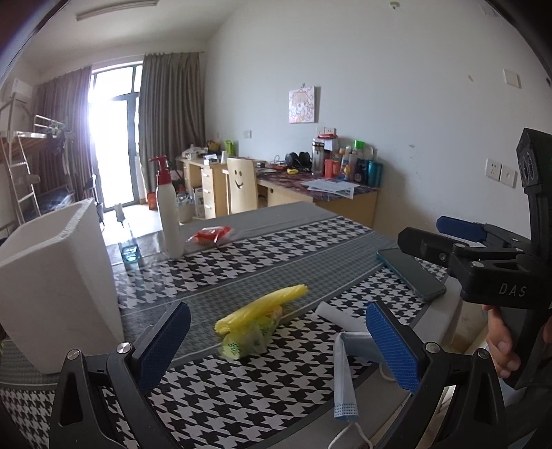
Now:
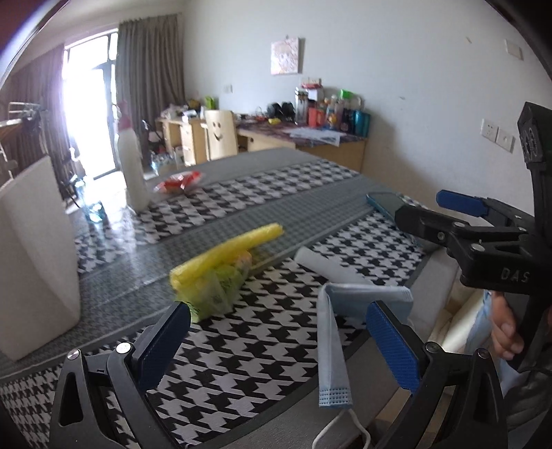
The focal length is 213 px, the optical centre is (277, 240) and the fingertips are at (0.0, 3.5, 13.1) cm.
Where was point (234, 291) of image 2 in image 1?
[268, 336]
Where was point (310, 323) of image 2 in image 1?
[327, 361]
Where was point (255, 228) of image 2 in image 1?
[284, 286]
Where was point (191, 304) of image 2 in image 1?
[236, 344]
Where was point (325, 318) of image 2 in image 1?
[339, 357]
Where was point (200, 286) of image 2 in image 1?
[244, 332]
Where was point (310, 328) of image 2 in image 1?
[327, 365]
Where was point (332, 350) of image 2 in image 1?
[344, 378]
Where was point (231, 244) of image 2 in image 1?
[269, 301]
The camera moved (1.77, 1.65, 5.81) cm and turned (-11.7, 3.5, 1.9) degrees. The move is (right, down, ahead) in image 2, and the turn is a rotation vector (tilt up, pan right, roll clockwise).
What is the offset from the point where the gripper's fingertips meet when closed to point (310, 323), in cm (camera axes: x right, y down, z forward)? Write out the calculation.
Match in image 1: (327, 361)
Lens distortion: too large to triangulate
Estimated depth ≈ 17.9 cm
Right of the camera ≈ 3.0 cm
Down from the camera ≈ 7.4 cm
From the fingertips = (right, down, depth) - fingertips = (3.0, 7.4, 17.9) - (0.0, 3.5, 13.1) = (3.0, 3.9, 4.8) cm
Between the fingers? no
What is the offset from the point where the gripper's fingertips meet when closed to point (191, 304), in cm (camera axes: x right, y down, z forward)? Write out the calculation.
Match in image 1: (236, 344)
Lens distortion: too large to triangulate
Estimated depth ≈ 15.9 cm
Right of the camera ≈ -7.0 cm
Down from the camera ≈ 5.2 cm
From the fingertips = (right, down, depth) - fingertips = (-7.0, 5.2, 15.9) - (0.0, 3.5, 13.1) = (-7.0, 1.7, 2.8) cm
Between the fingers? no
